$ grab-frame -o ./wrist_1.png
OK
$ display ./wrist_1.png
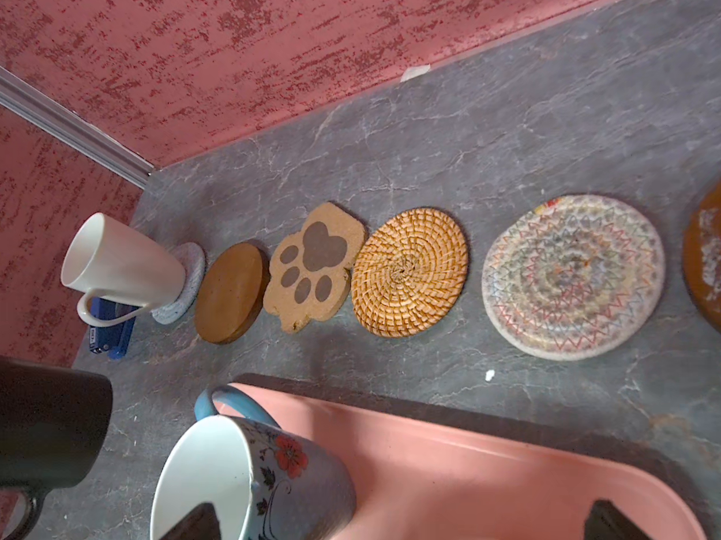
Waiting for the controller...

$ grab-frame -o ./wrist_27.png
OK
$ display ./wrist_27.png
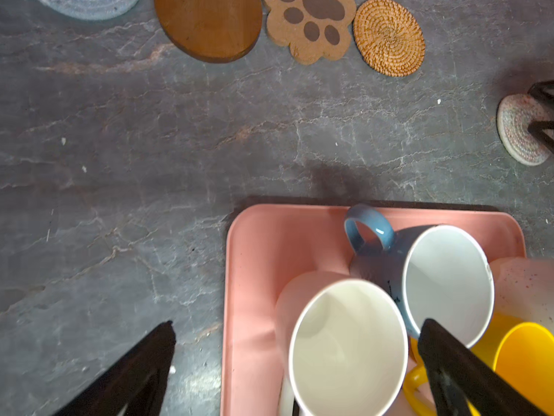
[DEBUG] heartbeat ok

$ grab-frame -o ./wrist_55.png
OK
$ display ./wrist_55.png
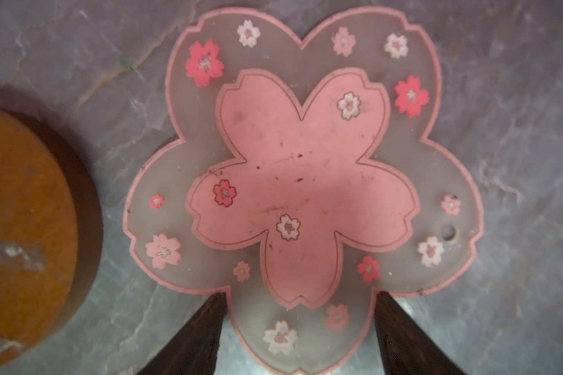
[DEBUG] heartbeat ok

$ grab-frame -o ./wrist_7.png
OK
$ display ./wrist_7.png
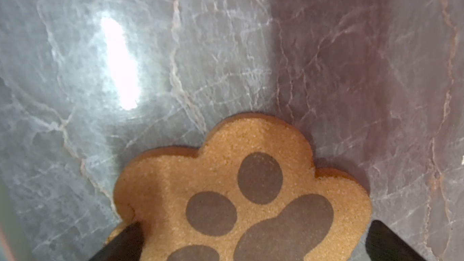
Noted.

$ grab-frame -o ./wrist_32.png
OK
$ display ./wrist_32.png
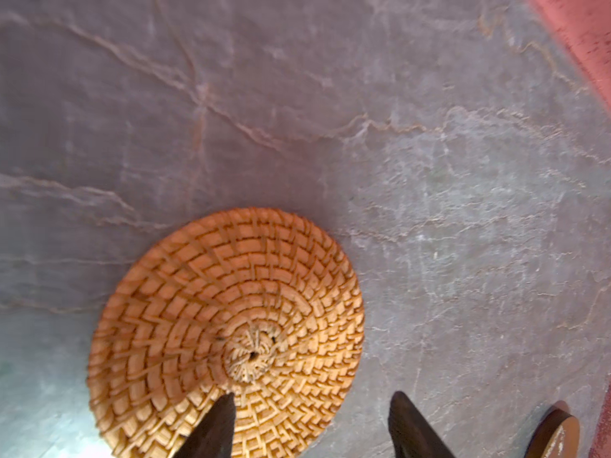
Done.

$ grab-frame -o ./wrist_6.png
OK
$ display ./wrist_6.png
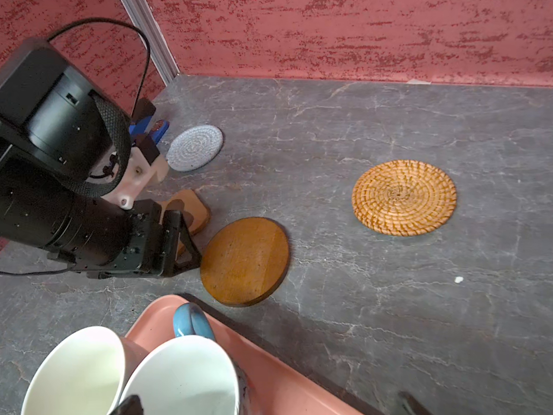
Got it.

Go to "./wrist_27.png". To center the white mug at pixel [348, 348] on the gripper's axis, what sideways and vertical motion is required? Right 44 mm / down 115 mm.
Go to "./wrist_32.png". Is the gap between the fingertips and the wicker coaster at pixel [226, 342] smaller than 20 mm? Nope.
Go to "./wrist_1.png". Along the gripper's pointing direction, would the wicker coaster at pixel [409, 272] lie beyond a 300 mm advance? Nope.
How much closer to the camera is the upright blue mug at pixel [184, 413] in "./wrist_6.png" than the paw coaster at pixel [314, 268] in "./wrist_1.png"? 130 mm.
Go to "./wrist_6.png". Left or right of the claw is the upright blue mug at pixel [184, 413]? Left.
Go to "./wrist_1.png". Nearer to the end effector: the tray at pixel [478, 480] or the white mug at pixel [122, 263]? The tray.
